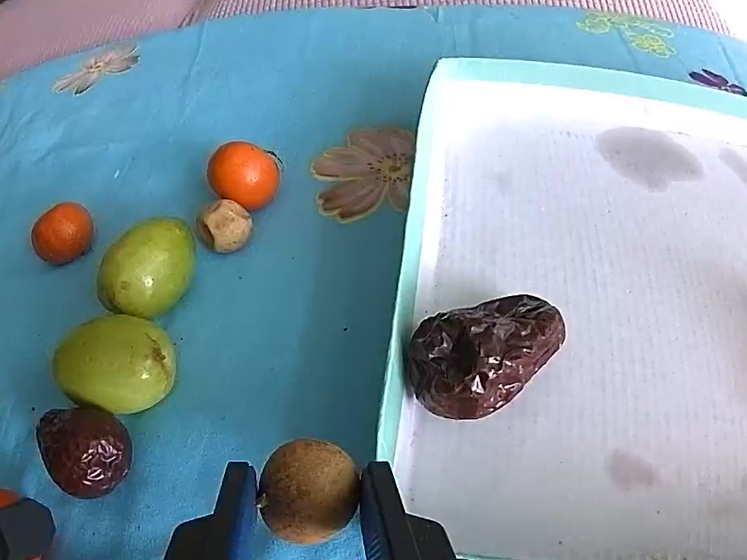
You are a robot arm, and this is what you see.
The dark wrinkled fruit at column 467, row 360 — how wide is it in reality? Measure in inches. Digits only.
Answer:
1.2
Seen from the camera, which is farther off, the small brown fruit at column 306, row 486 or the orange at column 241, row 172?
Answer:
orange
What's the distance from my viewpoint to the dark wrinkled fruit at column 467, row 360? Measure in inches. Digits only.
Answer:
5.7
